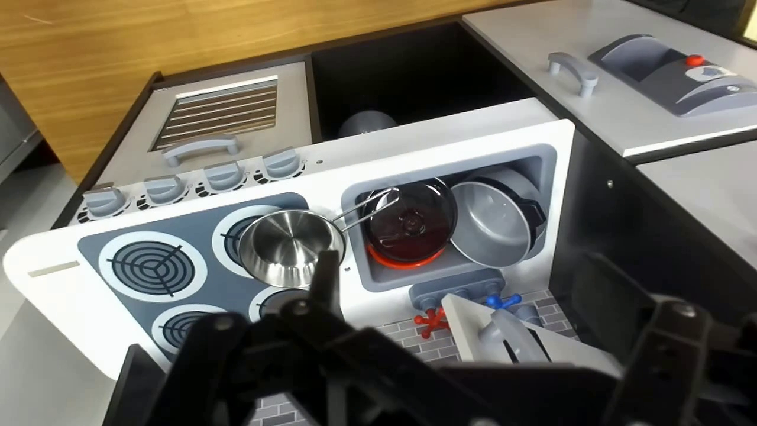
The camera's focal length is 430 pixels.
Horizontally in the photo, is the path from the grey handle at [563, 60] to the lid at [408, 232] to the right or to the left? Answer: left
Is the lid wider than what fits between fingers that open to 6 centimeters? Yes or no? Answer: Yes.
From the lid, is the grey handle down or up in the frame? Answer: up
